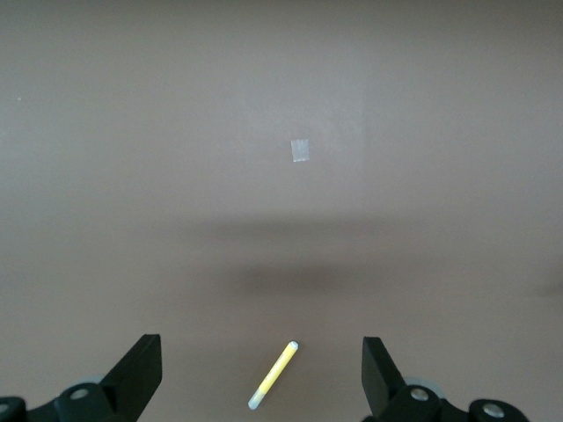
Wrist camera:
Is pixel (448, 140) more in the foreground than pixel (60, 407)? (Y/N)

N

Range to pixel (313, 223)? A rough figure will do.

about 51 centimeters

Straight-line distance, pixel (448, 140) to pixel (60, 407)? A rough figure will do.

about 51 centimeters

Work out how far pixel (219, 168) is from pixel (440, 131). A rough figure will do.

about 32 centimeters

